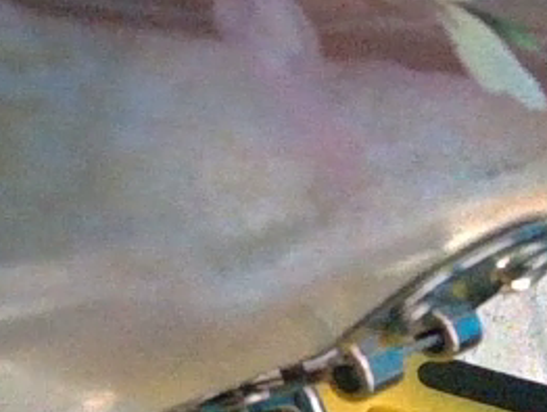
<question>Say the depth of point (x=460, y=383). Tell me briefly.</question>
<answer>Somewhere near 0.134 m.</answer>
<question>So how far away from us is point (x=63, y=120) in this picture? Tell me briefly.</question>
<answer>I'd estimate 0.046 m.</answer>
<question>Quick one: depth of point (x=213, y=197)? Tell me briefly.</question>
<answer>0.051 m.</answer>
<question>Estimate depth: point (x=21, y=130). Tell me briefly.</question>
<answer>Somewhere near 0.044 m.</answer>
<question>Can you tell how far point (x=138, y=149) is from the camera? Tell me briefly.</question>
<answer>Roughly 0.048 m from the viewpoint.</answer>
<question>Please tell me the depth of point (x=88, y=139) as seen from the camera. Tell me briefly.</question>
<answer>I'd estimate 0.046 m.</answer>
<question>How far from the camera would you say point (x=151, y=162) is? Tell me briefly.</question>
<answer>The camera is 0.048 m from point (x=151, y=162).</answer>
